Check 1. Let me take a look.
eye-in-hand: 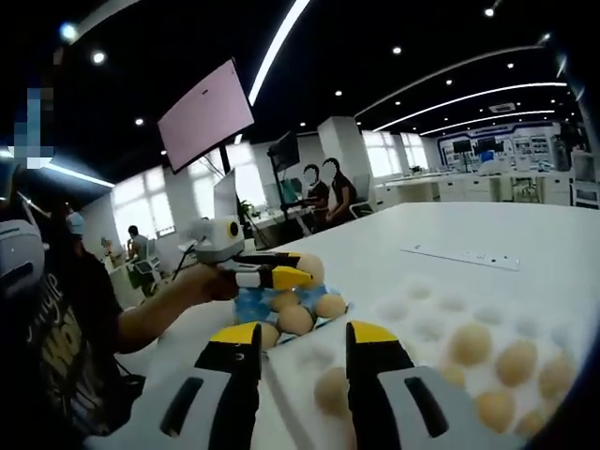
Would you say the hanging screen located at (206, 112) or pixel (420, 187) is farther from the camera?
pixel (420, 187)
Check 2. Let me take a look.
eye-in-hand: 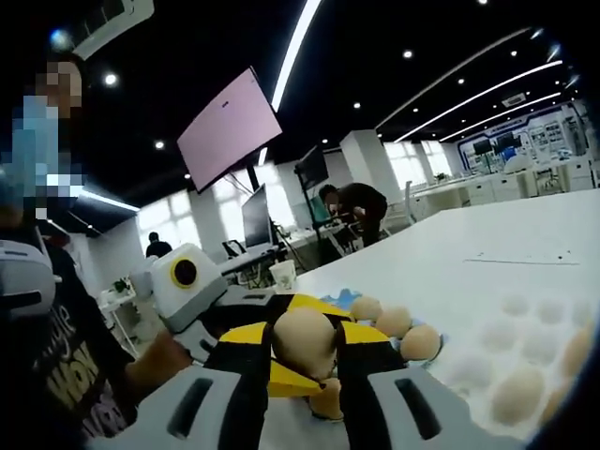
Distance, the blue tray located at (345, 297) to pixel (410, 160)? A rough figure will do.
599 centimeters
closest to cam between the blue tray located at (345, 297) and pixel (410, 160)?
the blue tray located at (345, 297)
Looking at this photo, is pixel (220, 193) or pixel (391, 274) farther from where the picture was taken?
pixel (220, 193)
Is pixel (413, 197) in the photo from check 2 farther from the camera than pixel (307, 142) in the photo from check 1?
no
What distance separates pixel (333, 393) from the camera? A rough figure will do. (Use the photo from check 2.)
11 centimeters
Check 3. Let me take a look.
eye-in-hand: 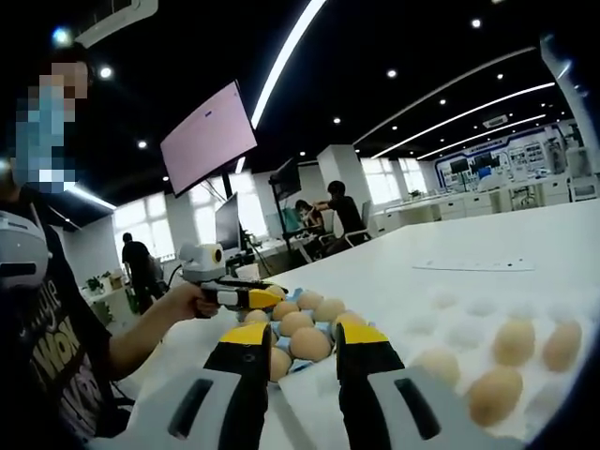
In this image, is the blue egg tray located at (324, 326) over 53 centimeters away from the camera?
no
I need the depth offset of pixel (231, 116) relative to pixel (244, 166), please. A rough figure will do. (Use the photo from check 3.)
-390 centimeters
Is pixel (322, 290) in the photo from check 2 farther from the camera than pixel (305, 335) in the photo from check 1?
yes
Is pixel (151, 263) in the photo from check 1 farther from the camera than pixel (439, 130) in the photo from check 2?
no
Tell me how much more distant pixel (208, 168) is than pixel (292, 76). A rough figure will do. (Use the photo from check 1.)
179 centimeters
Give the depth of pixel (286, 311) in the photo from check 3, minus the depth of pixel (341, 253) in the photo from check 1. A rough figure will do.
-27 centimeters
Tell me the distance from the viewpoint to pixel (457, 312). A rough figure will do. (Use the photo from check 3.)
15 centimeters
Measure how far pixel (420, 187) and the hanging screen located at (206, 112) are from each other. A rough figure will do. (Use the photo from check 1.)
321 centimeters
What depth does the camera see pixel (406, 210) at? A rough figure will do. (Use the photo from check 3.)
289 centimeters
